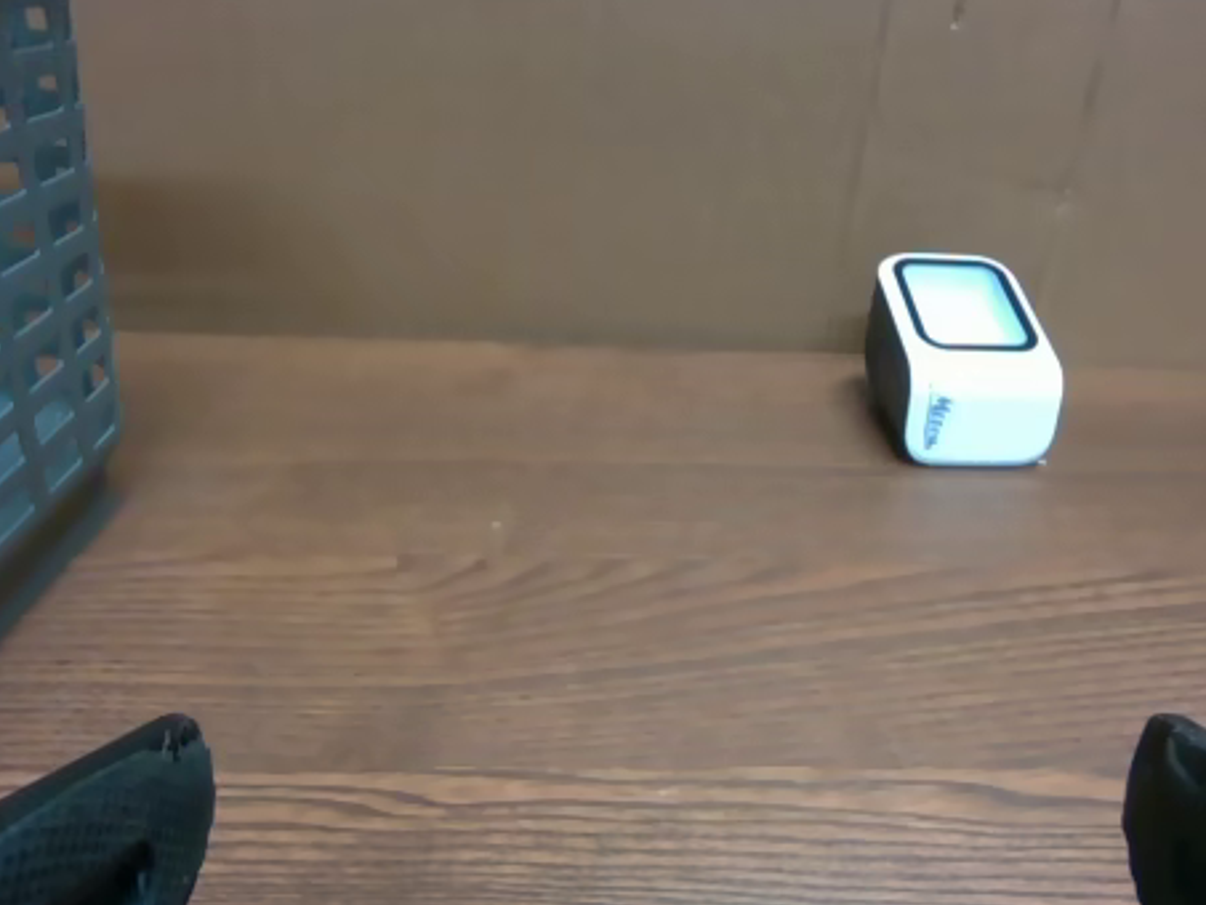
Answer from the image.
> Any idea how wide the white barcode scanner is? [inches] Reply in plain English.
Best guess: 4.3 in.
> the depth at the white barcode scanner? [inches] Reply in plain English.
The depth is 18.7 in.
